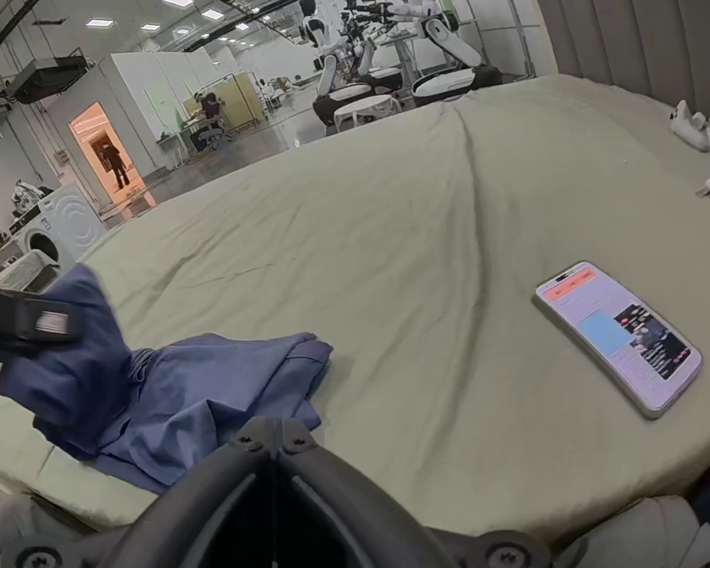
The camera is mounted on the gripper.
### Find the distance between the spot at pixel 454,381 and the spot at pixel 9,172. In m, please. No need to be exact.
Around 8.82 m.

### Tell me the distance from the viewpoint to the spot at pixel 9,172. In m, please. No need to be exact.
It's 4.37 m away.

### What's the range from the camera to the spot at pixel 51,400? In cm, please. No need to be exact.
Depth: 19 cm.

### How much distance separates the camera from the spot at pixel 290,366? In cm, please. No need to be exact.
I'd estimate 25 cm.

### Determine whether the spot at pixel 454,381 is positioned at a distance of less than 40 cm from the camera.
Yes

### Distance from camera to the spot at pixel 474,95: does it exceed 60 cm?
Yes

